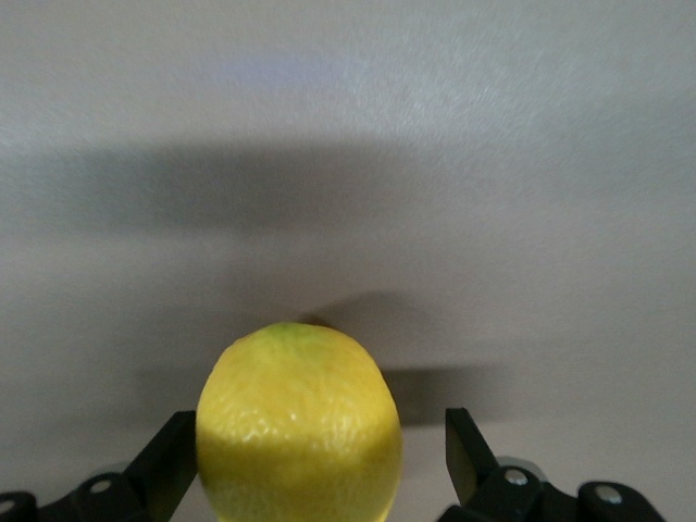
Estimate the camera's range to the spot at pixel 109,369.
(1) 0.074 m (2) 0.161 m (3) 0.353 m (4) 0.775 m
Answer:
2
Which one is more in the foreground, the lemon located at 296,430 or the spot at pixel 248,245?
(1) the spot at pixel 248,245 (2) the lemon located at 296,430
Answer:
2
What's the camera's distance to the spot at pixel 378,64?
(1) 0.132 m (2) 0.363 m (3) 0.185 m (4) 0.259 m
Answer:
1
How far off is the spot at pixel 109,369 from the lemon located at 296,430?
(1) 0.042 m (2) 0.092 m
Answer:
2
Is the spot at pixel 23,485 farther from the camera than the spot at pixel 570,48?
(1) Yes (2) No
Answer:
1
